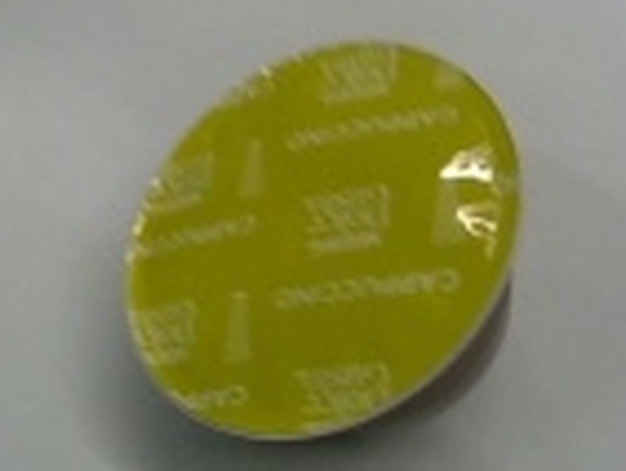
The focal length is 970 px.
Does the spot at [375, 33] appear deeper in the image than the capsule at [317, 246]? Yep
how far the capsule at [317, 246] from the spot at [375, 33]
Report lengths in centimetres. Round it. Straight line: 7 centimetres.
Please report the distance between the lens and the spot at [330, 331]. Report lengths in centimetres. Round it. 11 centimetres from the camera.
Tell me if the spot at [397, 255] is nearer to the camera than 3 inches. Nope
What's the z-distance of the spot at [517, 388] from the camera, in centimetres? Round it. I'd estimate 15 centimetres.
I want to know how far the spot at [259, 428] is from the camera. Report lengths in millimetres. It's 109 millimetres away.
